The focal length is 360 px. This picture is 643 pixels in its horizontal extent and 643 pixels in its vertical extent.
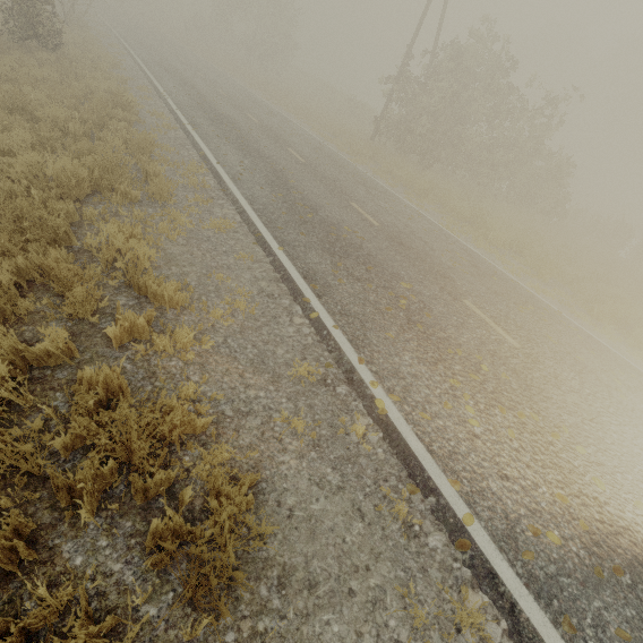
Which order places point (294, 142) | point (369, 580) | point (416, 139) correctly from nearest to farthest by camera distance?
point (369, 580)
point (294, 142)
point (416, 139)

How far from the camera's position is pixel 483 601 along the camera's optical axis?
122 inches

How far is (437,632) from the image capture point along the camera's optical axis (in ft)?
9.42

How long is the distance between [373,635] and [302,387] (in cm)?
256

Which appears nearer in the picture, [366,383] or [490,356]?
[366,383]

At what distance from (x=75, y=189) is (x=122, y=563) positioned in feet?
20.8

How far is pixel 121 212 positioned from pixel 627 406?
31.8ft

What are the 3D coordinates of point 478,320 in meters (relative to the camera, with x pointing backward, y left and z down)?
(-7.23, -3.10, 0.00)

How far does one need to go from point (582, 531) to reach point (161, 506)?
14.3ft

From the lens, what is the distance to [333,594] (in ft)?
9.35

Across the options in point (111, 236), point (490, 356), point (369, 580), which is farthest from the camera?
point (490, 356)

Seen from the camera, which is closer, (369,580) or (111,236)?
(369,580)

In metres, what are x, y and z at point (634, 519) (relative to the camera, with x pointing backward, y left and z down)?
(-4.25, -3.69, 2.34)

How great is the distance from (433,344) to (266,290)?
9.64 feet

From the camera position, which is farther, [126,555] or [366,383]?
[366,383]

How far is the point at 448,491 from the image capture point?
384 cm

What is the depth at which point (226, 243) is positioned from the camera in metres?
7.09

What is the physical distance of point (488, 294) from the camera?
28.2ft

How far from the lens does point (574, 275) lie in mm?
13095

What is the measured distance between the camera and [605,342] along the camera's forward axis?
9.26 m
